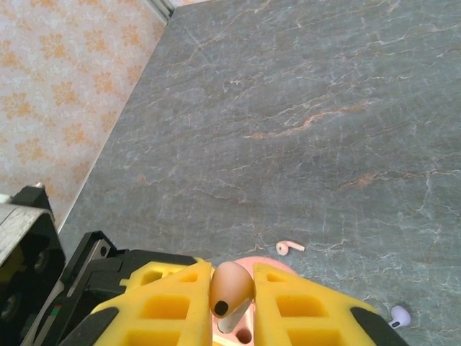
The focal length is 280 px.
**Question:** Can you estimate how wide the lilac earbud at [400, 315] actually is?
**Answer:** About 0.015 m

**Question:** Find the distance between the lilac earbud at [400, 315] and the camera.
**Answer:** About 0.254 m

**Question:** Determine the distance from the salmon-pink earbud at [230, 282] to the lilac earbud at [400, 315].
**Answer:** About 0.252 m

